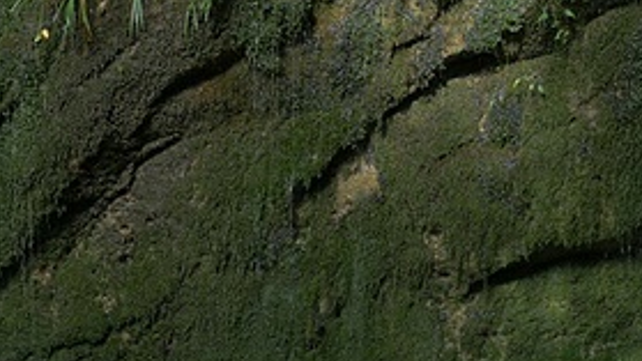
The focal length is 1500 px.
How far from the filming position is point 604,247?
5.95 meters

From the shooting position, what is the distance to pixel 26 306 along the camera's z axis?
6.74 m

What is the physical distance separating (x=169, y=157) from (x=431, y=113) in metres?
1.18

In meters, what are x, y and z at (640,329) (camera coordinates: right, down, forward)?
(1.28, 0.60, 5.91)

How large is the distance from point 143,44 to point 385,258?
1371 millimetres

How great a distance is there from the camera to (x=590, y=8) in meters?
5.82

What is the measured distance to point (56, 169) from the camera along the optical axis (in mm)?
6623

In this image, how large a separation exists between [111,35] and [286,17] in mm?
782

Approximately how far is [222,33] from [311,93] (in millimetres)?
453

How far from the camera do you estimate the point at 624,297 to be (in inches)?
234

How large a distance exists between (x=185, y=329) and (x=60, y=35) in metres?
1.38

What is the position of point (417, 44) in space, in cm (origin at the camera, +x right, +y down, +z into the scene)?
(40, -56, 612)

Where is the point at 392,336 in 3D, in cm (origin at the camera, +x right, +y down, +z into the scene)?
(30, 65, 628)

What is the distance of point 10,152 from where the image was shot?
6.70 metres

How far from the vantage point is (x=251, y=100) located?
640cm

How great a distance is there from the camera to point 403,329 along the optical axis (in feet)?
20.6

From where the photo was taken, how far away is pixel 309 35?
629 cm

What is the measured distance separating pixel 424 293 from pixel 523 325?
442 mm
